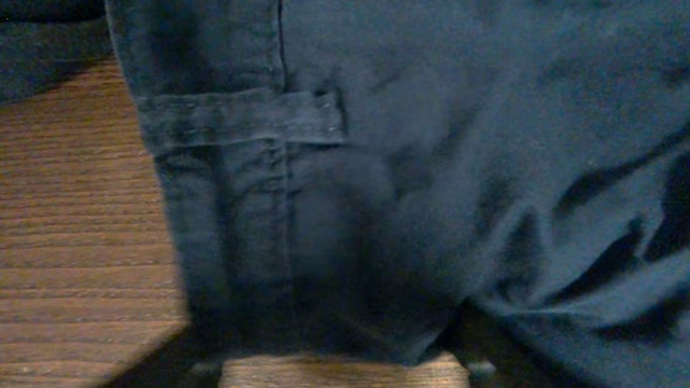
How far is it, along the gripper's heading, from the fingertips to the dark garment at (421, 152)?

Close to 4.0 cm.

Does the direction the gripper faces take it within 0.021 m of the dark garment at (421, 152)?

Nope.

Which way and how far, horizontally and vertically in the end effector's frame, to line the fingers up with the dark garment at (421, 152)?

It's 2.6 cm right and 3.3 cm up in the gripper's frame.

